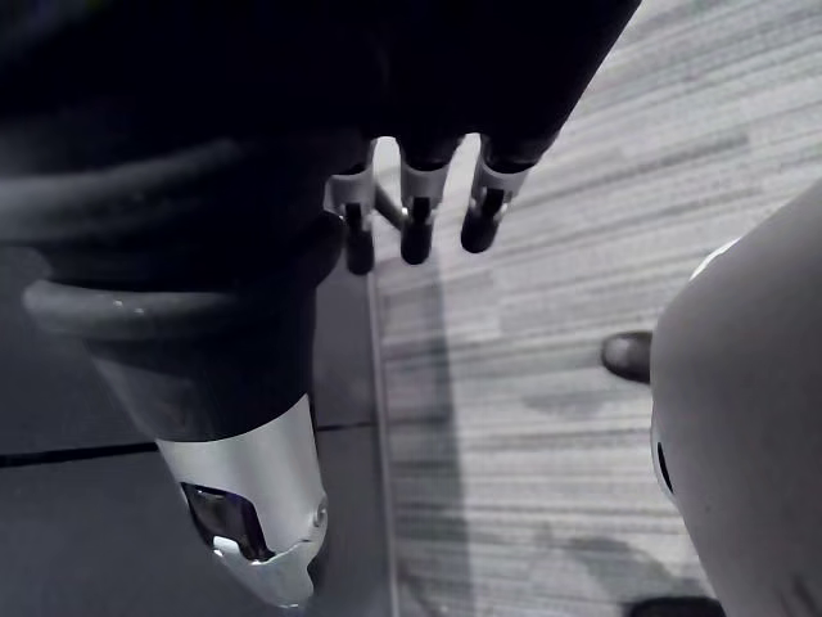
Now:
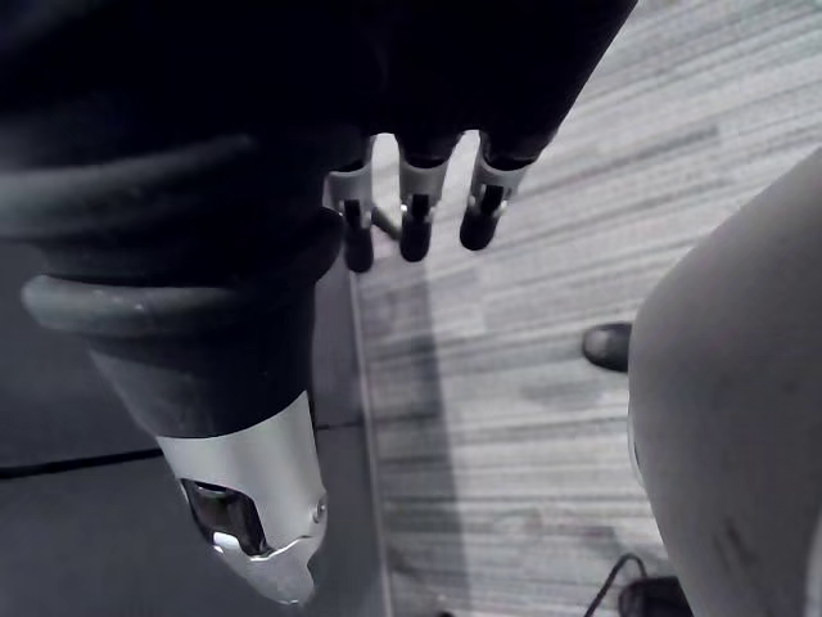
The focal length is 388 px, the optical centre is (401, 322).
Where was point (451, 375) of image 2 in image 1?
[463, 380]
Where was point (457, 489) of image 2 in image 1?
[465, 496]
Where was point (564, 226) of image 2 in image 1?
[585, 231]
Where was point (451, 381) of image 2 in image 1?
[463, 385]
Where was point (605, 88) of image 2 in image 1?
[631, 92]
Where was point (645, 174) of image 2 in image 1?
[671, 180]
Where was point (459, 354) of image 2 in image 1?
[472, 358]
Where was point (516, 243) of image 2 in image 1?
[535, 247]
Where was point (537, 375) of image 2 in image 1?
[552, 383]
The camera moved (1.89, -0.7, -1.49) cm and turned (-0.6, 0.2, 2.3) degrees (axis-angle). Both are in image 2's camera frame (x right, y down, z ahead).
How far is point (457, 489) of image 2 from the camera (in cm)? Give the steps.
In image 1: (465, 496)
Lens distortion: small
Without the rotation = (465, 496) rotated by (0.6, -0.2, -2.3) degrees = (470, 488)
Shift in x = 470 − 457 = 13 px
Pixels from centre = 470 − 401 = 69 px
Depth = (focal length × move right − pixels from centre × move ahead) ÷ shift = (388 × 1.89 − 69 × (-1.49)) ÷ 13 = (733.32 − (-102.81)) ÷ 13 = 836.13 ÷ 13 = 64.3 cm
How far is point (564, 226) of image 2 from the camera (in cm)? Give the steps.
In image 1: (585, 231)
Lens distortion: small
Without the rotation = (585, 231) rotated by (0.6, -0.2, -2.3) degrees = (580, 220)
Shift in x = 580 − 564 = 16 px
Pixels from centre = 580 − 401 = 179 px
Depth = (focal length × move right − pixels from centre × move ahead) ÷ shift = (388 × 1.89 − 179 × (-1.49)) ÷ 16 = (733.32 − (-266.71)) ÷ 16 = 1000.03 ÷ 16 = 62.5 cm
